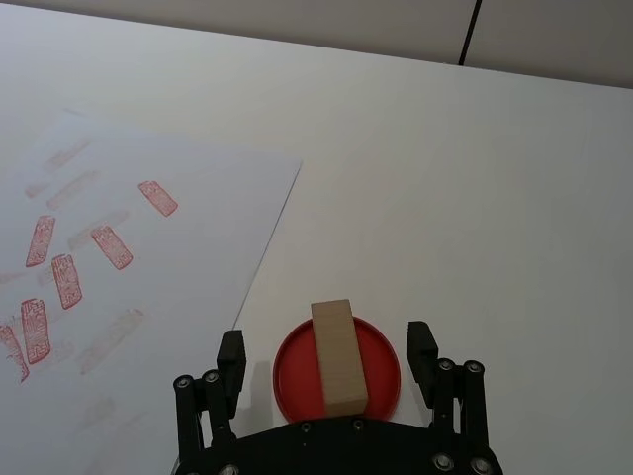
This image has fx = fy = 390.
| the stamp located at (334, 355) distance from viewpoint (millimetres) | 164 |
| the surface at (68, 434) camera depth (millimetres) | 194 |
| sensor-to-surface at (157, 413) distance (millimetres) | 197 |
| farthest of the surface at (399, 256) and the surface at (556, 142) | surface at (556, 142) |
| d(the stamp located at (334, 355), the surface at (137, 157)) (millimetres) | 218 |
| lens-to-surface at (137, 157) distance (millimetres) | 289 |
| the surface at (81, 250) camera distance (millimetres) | 250 |
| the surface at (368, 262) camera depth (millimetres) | 237 |
